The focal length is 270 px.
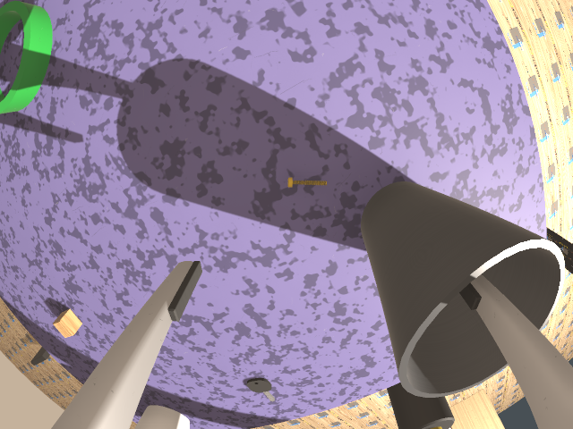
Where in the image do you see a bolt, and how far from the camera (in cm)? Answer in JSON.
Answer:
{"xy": [305, 182], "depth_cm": 16.1}

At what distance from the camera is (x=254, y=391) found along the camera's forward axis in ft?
0.794

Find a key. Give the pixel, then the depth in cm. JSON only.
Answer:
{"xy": [260, 386], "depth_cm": 23.8}

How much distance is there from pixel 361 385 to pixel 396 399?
18.6cm

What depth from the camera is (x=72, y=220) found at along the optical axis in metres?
0.174

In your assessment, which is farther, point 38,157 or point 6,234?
point 6,234

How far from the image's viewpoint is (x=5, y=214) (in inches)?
6.75

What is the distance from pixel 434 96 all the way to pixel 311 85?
0.079 meters

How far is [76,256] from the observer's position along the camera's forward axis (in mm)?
187

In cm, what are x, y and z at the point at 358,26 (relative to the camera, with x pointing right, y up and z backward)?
(4.2, 10.9, -12.9)

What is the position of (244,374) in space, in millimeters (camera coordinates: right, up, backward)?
(-41, -158, -236)

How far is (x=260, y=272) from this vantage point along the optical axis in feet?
0.619

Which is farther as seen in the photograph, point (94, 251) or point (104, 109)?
point (94, 251)

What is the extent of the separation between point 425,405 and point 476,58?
436 mm

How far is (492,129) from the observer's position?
0.149 m

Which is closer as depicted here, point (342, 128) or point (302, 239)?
point (342, 128)

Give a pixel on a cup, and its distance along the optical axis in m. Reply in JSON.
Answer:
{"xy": [435, 266], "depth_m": 0.078}

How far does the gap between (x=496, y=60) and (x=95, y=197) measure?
0.305 m

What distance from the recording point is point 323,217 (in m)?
0.174

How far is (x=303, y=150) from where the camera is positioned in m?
0.158

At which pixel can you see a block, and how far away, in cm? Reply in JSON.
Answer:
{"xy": [67, 323], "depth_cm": 19.8}
